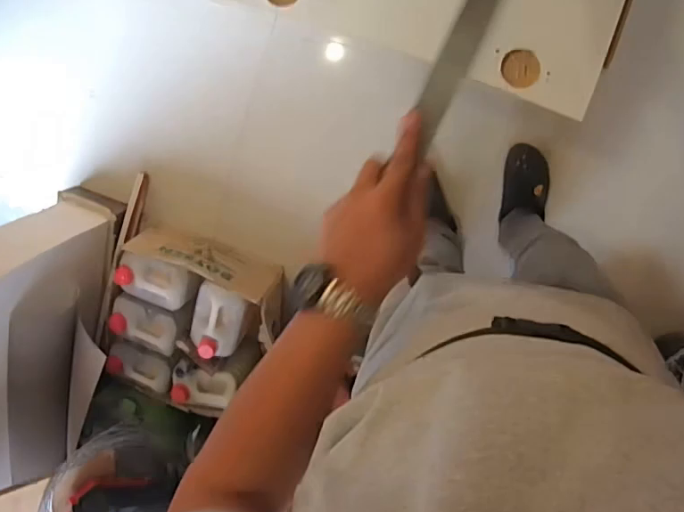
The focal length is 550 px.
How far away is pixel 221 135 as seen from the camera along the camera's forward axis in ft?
4.14

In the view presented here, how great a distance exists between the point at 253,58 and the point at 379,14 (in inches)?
32.33

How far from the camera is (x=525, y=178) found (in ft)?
3.82

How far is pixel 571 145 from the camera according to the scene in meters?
1.19

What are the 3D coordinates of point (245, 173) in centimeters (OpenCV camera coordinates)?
(-23.0, -19.1, 127.2)

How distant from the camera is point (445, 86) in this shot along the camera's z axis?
0.44 m

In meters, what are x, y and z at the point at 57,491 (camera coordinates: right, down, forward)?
(-0.597, 0.480, 0.945)

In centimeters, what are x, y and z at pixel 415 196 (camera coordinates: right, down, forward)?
(6.2, -5.0, 46.1)

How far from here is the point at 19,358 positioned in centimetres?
105.0

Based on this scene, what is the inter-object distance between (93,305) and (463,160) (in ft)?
3.25

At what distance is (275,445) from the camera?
0.40m

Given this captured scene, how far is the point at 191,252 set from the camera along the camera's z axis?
123.0 cm

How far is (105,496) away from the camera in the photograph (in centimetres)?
103.5

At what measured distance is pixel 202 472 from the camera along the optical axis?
0.38 metres
